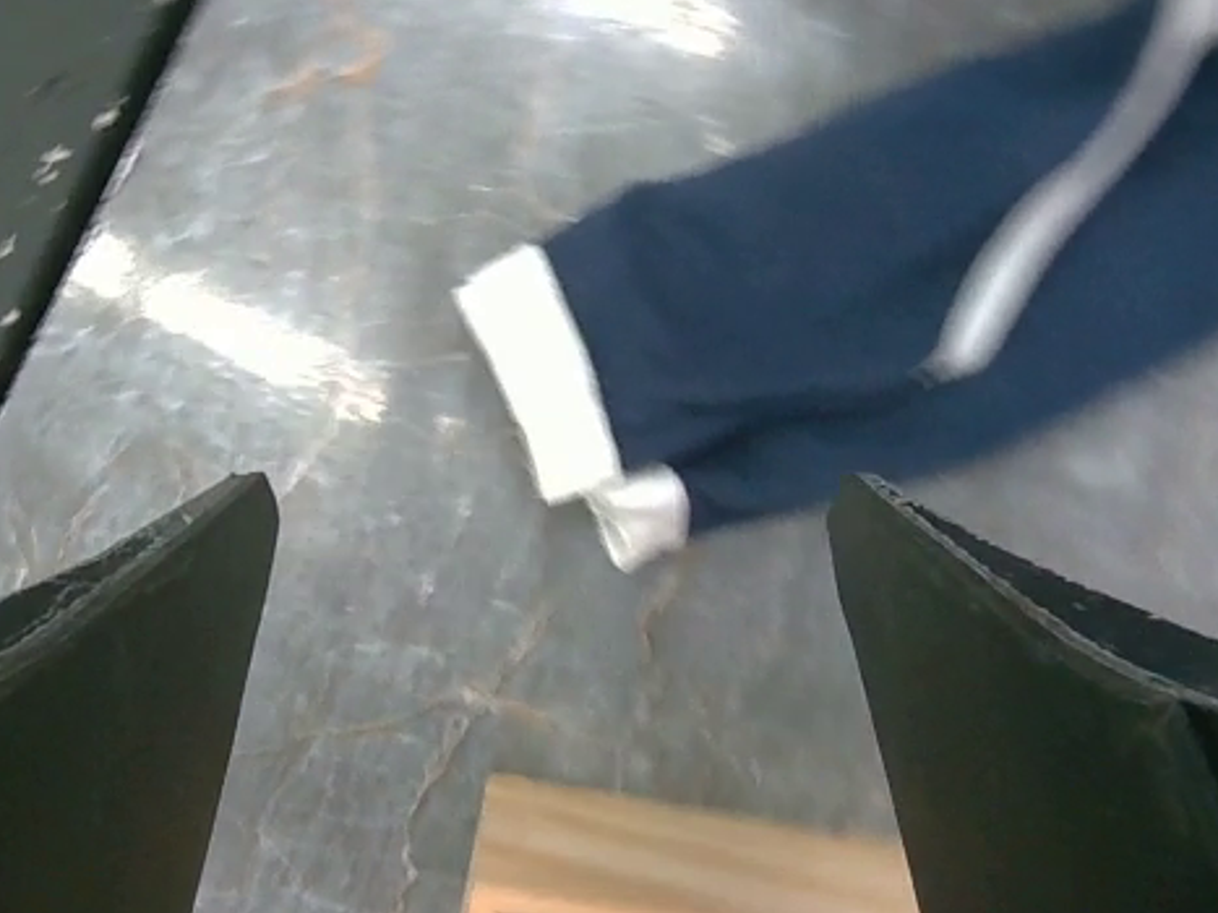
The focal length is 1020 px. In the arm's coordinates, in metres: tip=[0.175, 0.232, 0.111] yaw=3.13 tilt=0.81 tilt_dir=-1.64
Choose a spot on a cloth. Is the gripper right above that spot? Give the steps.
Cloth: pixel (885, 293)
Where the gripper would land: (535, 449)
Gap right in the image ~ 0.084 m
Gap up in the image ~ 0.033 m
Image right, in the arm's axes = (cos(yaw), sin(yaw)) = (cos(3.13), sin(3.13)) = (-1.000, 0.012)
Image up, in the arm's axes = (-sin(yaw), cos(yaw)) = (-0.012, -1.000)
Move = gap right * image right + gap up * image up = 0.084 * (-1.000, 0.012) + 0.033 * (-0.012, -1.000) = (-0.084, -0.032) m
Goal = tip + move = (0.175, 0.232) + (-0.084, -0.032) = (0.091, 0.200) m
Length of the move = sqrt((-0.084)**2 + (-0.032)**2) = 0.090 m
Lined up (within 0.02 m)? 0.090 >= 0.02, so no
